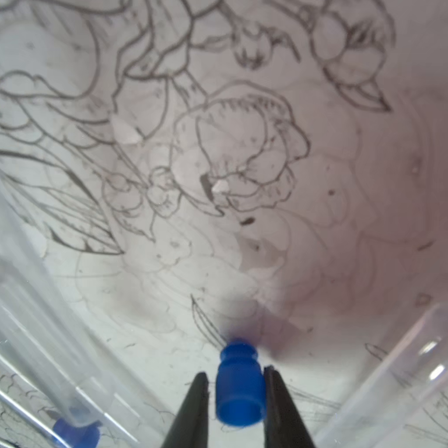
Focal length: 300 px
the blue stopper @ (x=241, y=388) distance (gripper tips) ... 1 centimeter
